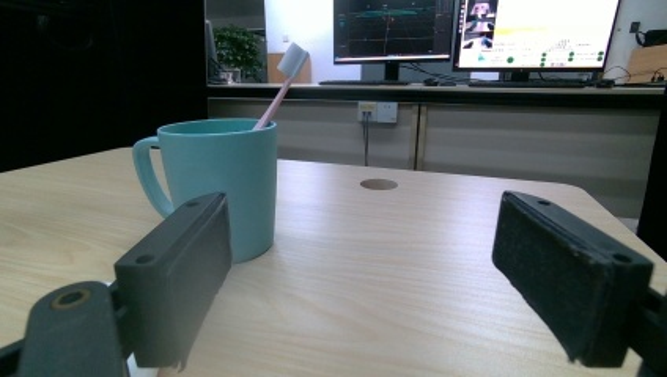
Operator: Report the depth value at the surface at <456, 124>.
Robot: 139.6 cm.
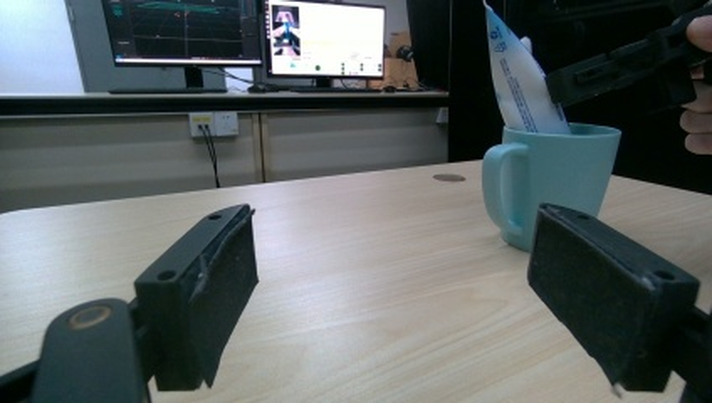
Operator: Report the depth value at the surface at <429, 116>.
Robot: 180.2 cm.
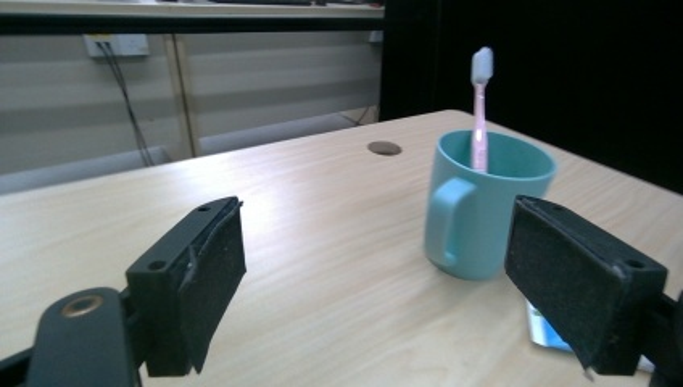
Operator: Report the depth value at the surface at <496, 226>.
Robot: 24.9 cm.
